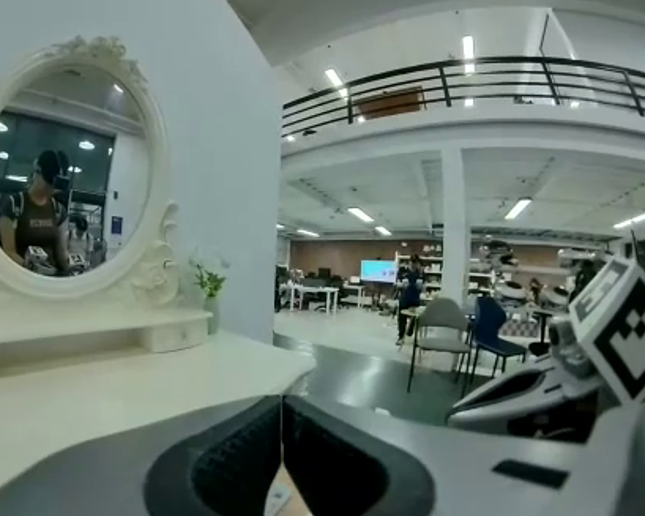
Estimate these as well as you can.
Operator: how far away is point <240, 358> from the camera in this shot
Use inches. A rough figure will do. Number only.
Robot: 21
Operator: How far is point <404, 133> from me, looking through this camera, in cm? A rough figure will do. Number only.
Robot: 271
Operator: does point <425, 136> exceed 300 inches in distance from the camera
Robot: no
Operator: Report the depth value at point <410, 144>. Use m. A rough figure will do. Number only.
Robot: 2.68
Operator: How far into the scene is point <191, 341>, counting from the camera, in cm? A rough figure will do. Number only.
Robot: 56
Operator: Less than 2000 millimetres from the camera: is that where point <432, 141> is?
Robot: no
